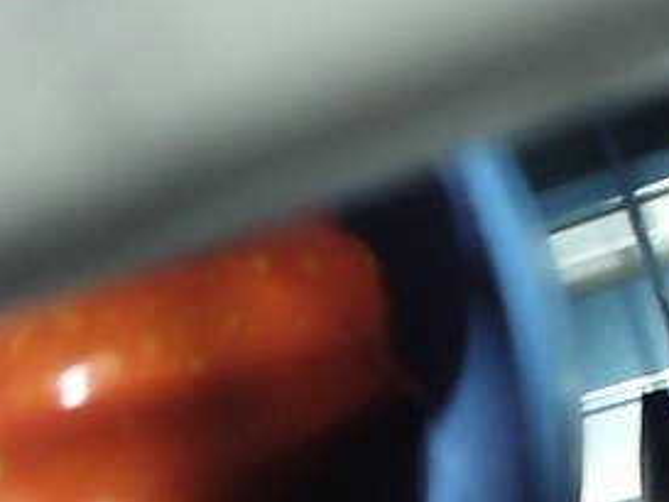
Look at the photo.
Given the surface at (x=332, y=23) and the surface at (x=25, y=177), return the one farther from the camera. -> The surface at (x=25, y=177).
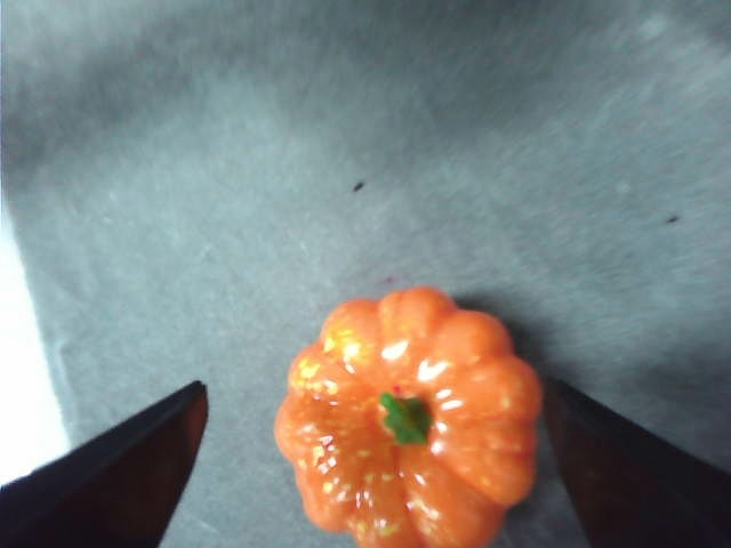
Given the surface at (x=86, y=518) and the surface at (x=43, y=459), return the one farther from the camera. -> The surface at (x=43, y=459).
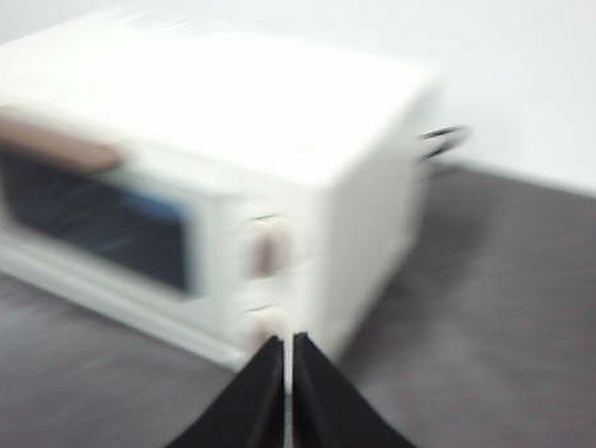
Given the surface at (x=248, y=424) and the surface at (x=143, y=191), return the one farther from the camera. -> The surface at (x=143, y=191).
